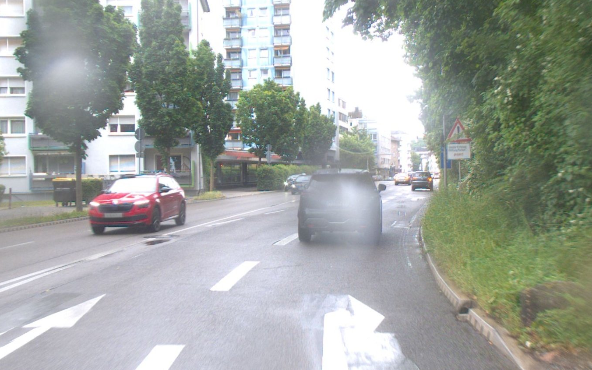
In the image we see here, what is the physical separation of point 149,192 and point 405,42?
26.6 metres

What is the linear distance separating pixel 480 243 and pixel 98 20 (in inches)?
856

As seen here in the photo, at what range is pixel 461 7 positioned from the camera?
52.0ft

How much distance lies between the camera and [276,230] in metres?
18.4

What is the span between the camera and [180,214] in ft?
69.0

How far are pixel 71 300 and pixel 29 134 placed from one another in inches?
1809

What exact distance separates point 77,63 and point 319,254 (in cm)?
1606

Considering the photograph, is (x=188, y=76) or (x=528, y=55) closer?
(x=528, y=55)

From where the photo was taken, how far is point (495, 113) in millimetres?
10615

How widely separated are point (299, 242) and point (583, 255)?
849 cm

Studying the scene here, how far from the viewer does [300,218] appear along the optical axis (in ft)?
48.8

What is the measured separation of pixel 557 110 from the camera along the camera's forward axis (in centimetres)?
929

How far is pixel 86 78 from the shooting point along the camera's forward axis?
27122 millimetres

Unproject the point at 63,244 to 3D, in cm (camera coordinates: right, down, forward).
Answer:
(-518, 126, 1584)

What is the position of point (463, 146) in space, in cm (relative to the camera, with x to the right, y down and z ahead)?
(536, -116, 2247)

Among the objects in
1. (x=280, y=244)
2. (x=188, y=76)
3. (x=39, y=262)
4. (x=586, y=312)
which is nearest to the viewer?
(x=586, y=312)

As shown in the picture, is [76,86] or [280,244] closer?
[280,244]

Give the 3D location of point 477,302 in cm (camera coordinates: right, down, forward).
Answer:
(204, 126, 793)

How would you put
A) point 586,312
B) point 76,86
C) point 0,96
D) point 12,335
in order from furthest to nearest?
point 0,96
point 76,86
point 12,335
point 586,312

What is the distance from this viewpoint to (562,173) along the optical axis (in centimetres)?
918

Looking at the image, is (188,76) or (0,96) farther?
(0,96)

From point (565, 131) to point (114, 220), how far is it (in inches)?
543

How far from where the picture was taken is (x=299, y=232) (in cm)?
1490
